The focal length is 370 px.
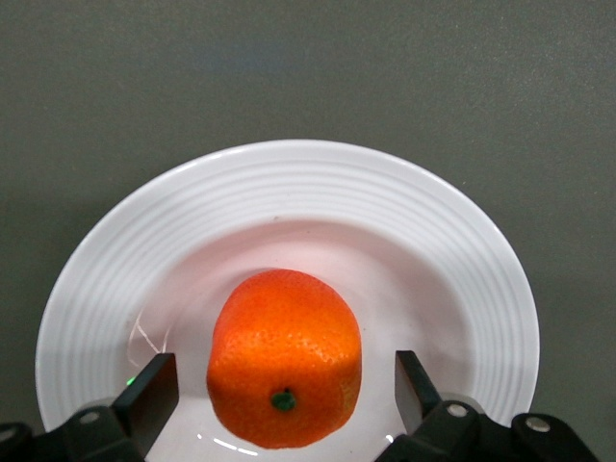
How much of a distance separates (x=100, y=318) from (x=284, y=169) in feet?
0.31

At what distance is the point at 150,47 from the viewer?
0.15m

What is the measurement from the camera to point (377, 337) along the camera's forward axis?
185mm

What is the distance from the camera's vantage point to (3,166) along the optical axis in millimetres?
161

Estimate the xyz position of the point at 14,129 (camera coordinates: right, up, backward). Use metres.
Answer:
(-0.126, 0.045, -0.158)

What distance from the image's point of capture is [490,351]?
17.2 centimetres

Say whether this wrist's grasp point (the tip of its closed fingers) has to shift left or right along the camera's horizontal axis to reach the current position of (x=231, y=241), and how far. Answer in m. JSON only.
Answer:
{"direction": "left", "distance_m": 0.022}

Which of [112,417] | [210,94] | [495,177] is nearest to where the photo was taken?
[112,417]

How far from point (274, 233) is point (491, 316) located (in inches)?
4.08

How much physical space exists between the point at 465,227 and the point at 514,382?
84 mm

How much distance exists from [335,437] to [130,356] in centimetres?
11.4

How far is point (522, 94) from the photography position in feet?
0.57

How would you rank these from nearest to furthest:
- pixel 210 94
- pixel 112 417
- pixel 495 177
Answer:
pixel 112 417 < pixel 210 94 < pixel 495 177

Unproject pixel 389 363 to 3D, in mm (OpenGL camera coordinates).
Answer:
(40, -65, -190)

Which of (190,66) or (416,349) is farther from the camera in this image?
(416,349)

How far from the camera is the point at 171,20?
0.15m

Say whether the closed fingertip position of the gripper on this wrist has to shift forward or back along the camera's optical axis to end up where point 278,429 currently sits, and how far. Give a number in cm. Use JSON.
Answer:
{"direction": "back", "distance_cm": 3.1}

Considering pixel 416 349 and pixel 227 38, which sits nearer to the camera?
pixel 227 38

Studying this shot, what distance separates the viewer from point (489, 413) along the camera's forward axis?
0.18m

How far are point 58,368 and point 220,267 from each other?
7.6 cm

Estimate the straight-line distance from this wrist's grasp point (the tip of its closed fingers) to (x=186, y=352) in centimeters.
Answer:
5.0

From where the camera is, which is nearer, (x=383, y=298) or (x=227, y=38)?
(x=227, y=38)

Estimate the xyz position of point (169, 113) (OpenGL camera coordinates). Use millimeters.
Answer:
(-62, 53, -162)

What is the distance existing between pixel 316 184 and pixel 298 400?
0.08 metres

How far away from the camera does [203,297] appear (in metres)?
0.17

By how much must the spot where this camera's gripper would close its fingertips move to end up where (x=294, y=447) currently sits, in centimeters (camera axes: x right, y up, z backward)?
(0.4, -1.6, 2.7)

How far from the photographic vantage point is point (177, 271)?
0.15 meters
